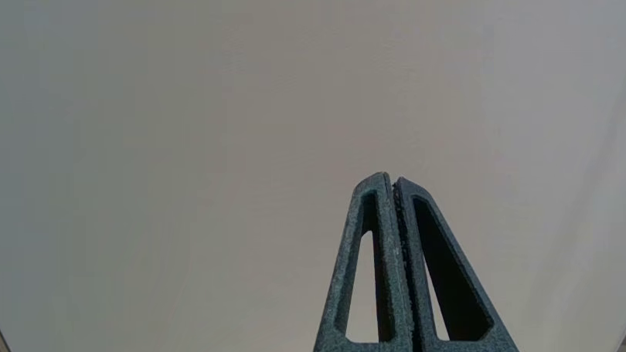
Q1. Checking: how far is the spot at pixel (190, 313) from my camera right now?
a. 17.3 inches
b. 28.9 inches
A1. b

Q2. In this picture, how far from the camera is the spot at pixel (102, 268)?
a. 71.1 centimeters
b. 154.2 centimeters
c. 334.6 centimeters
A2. a

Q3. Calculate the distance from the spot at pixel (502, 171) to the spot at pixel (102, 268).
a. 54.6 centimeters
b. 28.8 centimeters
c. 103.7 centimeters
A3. a

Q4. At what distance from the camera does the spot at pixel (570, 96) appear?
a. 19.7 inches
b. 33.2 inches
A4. a

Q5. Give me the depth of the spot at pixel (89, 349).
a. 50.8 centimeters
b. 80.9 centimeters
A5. b

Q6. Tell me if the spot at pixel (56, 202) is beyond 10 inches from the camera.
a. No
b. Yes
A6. b

